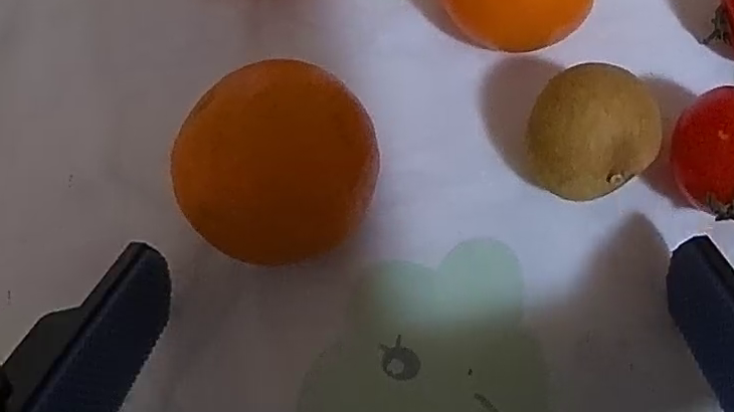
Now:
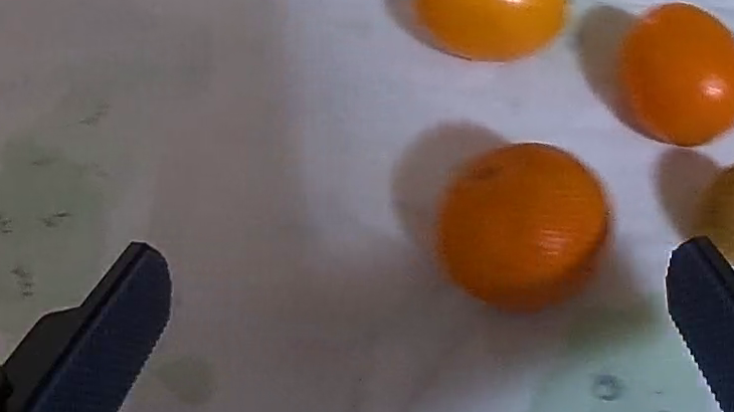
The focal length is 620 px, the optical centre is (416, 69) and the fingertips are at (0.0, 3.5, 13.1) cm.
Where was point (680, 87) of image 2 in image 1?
out of view
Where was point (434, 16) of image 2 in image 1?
out of view
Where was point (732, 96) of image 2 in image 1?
out of view
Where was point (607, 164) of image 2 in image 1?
[414, 83]
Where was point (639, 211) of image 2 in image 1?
[453, 140]
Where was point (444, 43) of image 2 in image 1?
out of view
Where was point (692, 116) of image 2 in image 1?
[512, 12]
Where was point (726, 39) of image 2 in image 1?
out of view
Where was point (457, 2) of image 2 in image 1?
out of view
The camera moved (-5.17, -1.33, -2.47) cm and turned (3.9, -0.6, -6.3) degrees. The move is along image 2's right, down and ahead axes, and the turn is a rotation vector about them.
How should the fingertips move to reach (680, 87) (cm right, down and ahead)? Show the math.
Match in image 1: out of view, so can't triangulate
Depth by eye ≈ 15.3 cm
Right of the camera ≈ 7.0 cm
Down from the camera ≈ 0.5 cm
From the fingertips = (right, down, depth) - fingertips = (7.0, 0.5, 15.3) - (0.0, 3.5, 13.1) = (7.0, -3.0, 2.2) cm
Is that point where the fingertips would close? no
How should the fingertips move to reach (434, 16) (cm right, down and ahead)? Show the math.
Match in image 1: out of view, so can't triangulate
Depth by eye ≈ 17.2 cm
Right of the camera = (x - centre x) · depth / focal length = (434 - 416) · 17.2 / 620 = 0.5 cm
Down from the camera = (y - centre y) · depth / focal length = (16 - 69) · 17.2 / 620 = -1.5 cm
From the fingertips = (right, down, depth) - fingertips = (0.5, -1.5, 17.2) - (0.0, 3.5, 13.1) = (0.5, -5.0, 4.1) cm
Is that point where the fingertips would close? no
